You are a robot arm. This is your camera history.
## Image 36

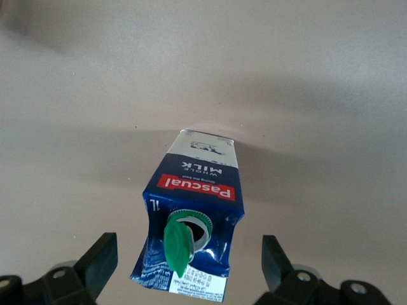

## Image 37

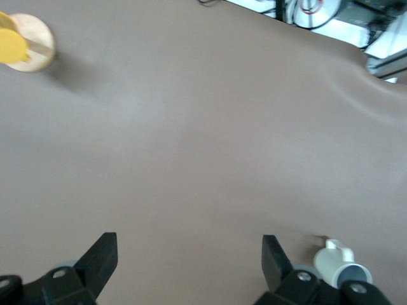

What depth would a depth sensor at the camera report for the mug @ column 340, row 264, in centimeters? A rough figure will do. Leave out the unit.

54

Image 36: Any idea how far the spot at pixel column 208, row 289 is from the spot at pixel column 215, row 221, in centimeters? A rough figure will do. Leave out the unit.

5

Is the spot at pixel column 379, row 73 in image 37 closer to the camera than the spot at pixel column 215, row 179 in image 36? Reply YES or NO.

NO

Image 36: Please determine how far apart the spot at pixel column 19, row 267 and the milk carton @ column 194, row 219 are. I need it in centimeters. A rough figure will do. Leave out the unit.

46

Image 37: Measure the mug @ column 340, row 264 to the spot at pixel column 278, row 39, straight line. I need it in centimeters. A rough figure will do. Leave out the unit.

54

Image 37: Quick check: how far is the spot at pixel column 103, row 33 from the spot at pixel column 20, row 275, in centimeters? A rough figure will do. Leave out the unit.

63

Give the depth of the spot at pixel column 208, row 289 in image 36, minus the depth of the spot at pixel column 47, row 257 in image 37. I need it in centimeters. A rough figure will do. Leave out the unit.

-44

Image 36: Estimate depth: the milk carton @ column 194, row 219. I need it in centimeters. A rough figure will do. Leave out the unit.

16

